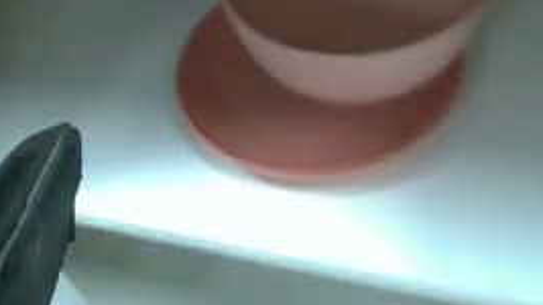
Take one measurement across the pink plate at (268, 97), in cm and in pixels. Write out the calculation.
Real size ≈ 16.2 cm
Edges: (177, 79), (430, 131)
Size in the image = √((430 - 177)² + (131 - 79)²) = 258 px
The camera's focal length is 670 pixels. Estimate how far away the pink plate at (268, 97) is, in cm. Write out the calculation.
Depth = focal length × real size / size in the image = 670 × 16.2 / 258 = 42.1 cm
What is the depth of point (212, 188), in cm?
39.5
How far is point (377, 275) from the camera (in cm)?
35.1
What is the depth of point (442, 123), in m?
0.400
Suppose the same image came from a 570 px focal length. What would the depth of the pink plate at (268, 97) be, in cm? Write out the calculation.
Depth = focal length × real size / size in the image = 570 × 16.2 / 258 = 35.8 cm
